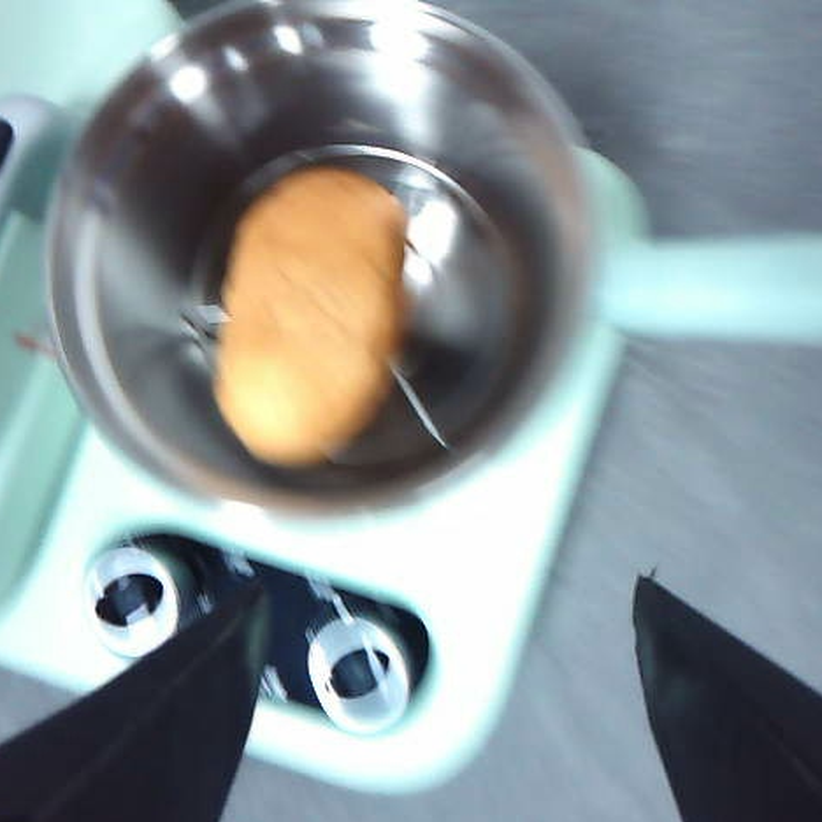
Guess how far the steel pot located at (116, 227) is from the lens.
Options: 45 cm | 22 cm | 11 cm | 89 cm
Answer:
22 cm
How far do I shift left or right to line up with the steel pot located at (116, 227)?
Options: 9 cm to the left | 9 cm to the right
Answer:
9 cm to the left
